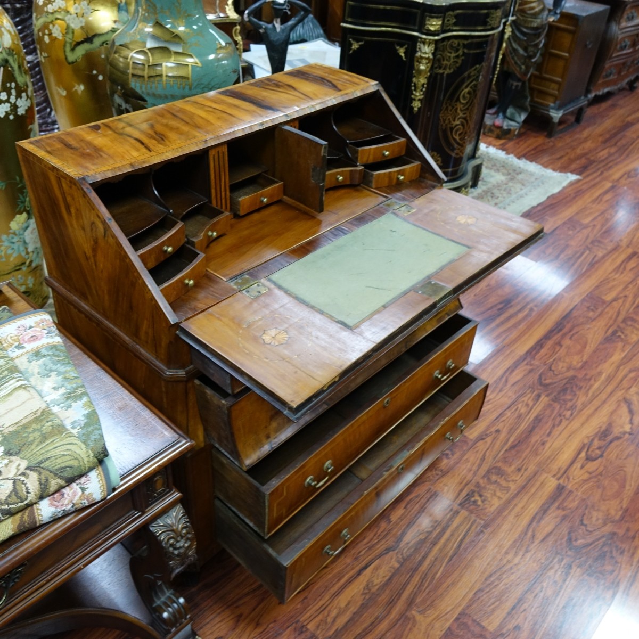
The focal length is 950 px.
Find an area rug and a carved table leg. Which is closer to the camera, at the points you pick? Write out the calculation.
Area rug: pixel (515, 181), depth ≈ 471.5 cm
Carved table leg: pixel (176, 540), depth ≈ 211.9 cm
Compare the depths: 211.9 < 471.5
Closer to the camera: carved table leg
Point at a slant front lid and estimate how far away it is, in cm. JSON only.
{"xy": [352, 294], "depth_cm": 213.7}
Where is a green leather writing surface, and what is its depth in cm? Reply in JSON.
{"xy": [367, 269], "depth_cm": 222.6}
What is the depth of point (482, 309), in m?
3.652
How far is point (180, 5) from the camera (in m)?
2.405
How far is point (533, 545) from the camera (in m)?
2.695
